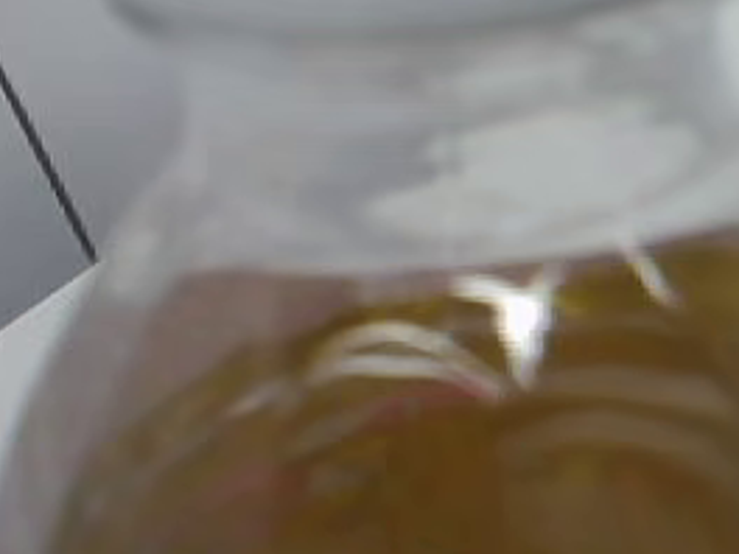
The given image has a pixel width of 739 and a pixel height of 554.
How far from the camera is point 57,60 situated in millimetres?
595

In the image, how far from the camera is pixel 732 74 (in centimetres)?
46.5

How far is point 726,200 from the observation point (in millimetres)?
392

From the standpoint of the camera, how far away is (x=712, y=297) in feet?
1.160

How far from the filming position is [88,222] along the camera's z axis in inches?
24.23
